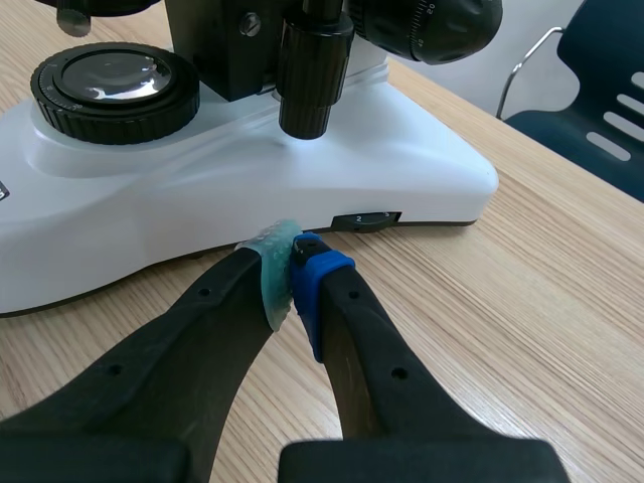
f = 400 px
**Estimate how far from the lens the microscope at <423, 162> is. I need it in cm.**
roughly 22.7 centimetres

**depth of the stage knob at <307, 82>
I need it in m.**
roughly 0.147 metres

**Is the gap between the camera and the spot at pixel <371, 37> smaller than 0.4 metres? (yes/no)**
yes

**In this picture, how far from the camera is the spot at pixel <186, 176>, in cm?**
roughly 17.0 centimetres

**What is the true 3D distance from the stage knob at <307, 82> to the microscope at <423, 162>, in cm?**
roughly 10.3 centimetres

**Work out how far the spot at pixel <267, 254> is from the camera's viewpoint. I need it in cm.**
roughly 10.8 centimetres

